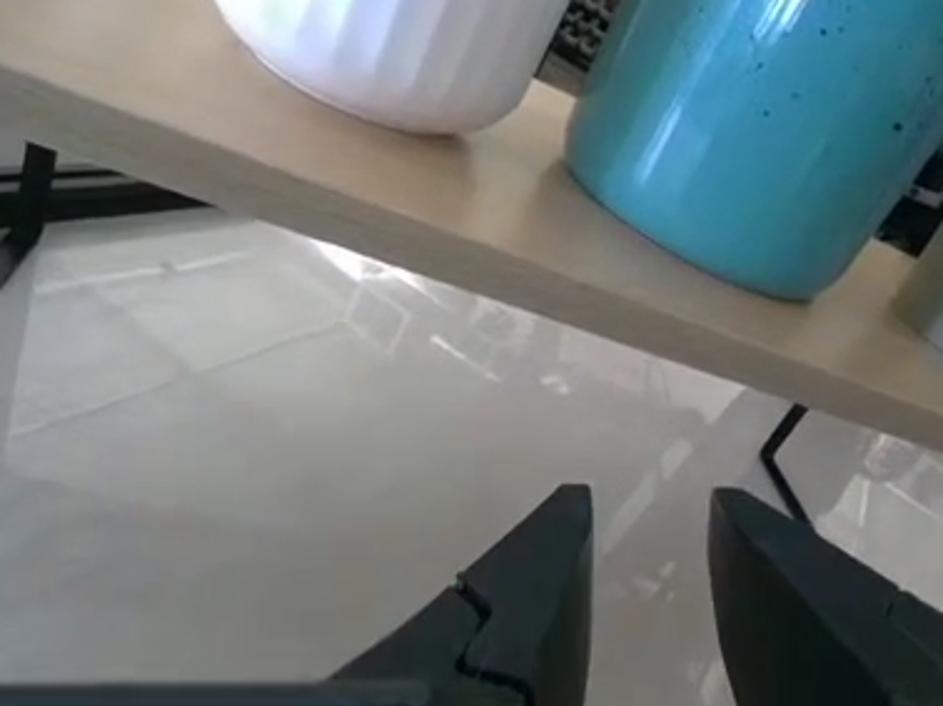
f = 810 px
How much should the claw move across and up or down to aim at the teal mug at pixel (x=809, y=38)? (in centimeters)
Right 4.7 cm, up 6.7 cm.
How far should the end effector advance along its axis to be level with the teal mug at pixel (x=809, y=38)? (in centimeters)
12.2 cm.
